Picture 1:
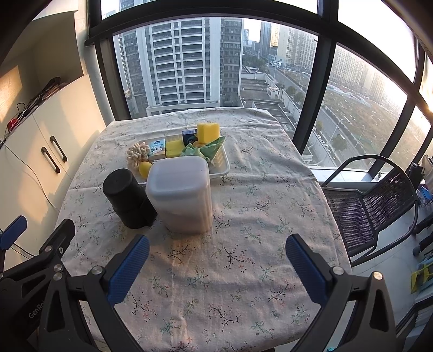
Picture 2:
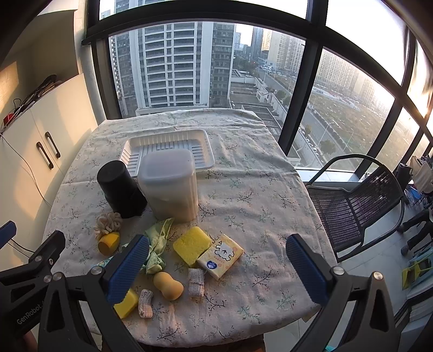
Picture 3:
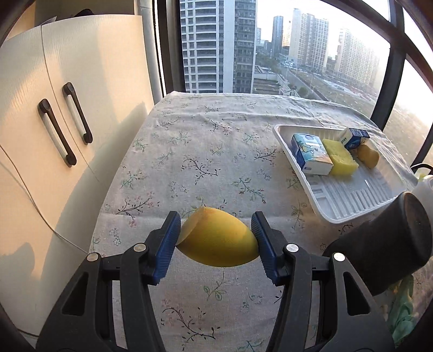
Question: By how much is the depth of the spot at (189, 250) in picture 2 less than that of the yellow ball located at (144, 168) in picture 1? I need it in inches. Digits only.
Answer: 4.3

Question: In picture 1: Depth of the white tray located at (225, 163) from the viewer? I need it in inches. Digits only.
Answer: 16.5

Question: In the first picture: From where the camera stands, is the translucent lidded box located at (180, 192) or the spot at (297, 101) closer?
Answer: translucent lidded box located at (180, 192)

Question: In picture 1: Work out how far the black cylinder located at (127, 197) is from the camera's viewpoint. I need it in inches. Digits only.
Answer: 10.7

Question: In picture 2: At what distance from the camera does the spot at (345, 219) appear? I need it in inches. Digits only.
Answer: 30.0

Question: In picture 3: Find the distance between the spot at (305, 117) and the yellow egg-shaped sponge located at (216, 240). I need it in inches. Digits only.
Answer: 15.8

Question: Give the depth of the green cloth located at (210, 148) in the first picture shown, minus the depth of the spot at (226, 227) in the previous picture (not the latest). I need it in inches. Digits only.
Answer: 2.2

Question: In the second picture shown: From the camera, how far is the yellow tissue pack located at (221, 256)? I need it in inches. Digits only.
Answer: 11.2

